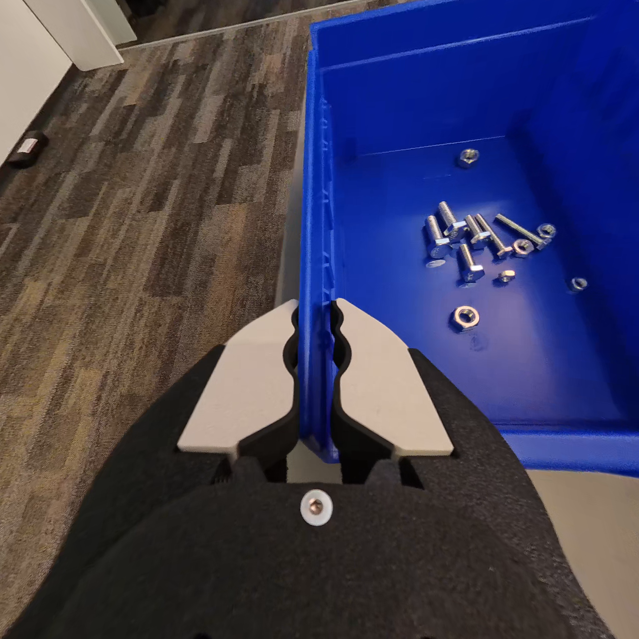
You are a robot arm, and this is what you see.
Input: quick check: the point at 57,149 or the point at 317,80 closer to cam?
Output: point at 317,80
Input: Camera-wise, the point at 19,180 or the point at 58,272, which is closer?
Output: point at 58,272
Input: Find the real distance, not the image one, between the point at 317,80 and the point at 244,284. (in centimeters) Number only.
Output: 99.3
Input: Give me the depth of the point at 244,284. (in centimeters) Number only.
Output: 113.0
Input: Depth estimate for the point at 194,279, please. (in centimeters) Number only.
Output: 118.4
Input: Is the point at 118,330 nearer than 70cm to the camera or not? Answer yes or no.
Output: no
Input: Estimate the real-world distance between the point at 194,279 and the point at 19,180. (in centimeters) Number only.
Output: 164.9
